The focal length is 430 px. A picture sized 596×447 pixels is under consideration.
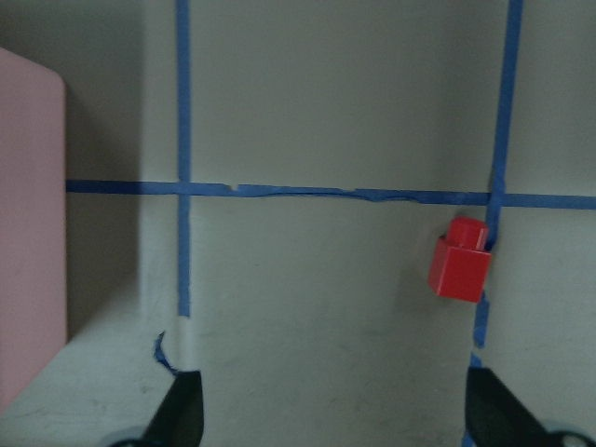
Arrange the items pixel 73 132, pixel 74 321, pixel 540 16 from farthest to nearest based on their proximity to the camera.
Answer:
pixel 74 321 → pixel 73 132 → pixel 540 16

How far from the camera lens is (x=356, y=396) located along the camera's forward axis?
1.178 feet

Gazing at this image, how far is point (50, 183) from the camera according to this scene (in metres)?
0.315

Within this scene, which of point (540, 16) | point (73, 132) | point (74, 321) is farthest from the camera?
point (74, 321)

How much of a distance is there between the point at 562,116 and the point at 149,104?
30.5cm

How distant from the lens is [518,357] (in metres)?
0.348

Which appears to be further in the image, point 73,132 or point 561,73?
point 73,132

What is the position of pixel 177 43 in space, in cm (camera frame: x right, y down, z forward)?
(-9.2, -13.0, 31.5)

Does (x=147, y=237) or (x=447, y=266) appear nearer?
(x=447, y=266)

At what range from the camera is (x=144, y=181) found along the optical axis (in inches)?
13.13

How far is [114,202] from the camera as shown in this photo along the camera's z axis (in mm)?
337

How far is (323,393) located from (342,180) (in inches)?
7.03

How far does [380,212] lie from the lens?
331mm

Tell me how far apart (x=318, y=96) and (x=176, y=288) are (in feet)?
0.617

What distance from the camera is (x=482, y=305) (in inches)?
13.45

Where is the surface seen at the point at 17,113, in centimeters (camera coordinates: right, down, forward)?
(-17.9, -6.7, 26.7)

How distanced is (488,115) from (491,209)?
70 millimetres

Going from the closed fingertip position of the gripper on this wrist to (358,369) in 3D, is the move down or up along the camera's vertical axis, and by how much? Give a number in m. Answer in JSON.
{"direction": "down", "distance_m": 0.063}

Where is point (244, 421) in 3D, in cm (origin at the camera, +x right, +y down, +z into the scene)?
(-5.1, 17.1, 36.7)

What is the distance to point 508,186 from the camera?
324 mm

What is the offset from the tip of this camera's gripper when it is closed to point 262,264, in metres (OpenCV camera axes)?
(-0.044, -0.026, 0.182)

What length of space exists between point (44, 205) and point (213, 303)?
14.3 centimetres

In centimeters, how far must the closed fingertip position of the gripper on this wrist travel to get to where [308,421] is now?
23.3

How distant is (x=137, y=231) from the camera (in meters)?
0.340

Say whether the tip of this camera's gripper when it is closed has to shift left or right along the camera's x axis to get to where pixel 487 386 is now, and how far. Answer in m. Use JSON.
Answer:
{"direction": "right", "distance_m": 0.045}

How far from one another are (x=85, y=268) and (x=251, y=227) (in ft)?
0.461
